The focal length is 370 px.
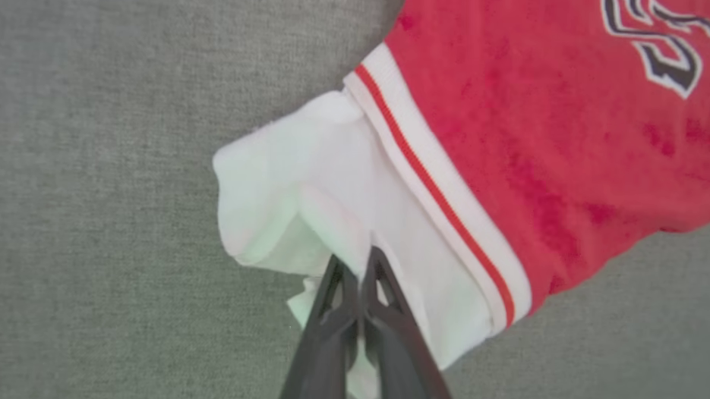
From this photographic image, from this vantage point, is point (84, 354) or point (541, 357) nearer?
point (84, 354)

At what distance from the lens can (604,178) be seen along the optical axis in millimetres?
129

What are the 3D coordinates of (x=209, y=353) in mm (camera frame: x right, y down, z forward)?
(-51, 54, 132)

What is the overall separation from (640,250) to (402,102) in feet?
0.42

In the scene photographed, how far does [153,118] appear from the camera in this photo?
0.396 ft

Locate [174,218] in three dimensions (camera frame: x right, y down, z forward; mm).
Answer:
(-60, 6, 125)

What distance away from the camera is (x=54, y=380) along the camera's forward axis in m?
0.12

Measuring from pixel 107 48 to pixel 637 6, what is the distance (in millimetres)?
194

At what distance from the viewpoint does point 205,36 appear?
0.12 meters

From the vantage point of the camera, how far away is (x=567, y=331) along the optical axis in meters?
0.16

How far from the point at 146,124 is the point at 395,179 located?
82mm

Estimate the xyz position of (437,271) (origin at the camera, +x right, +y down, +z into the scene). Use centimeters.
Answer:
(2.6, 2.2, 11.6)

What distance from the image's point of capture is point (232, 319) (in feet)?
0.43

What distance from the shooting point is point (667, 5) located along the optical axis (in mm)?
146

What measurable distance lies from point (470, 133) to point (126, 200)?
0.376 feet

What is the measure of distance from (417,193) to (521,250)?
0.04 meters

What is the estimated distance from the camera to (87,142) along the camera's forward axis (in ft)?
0.39

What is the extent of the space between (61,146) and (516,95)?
150mm

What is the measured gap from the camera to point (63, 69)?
11.6 centimetres

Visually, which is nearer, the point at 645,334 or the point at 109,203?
the point at 109,203
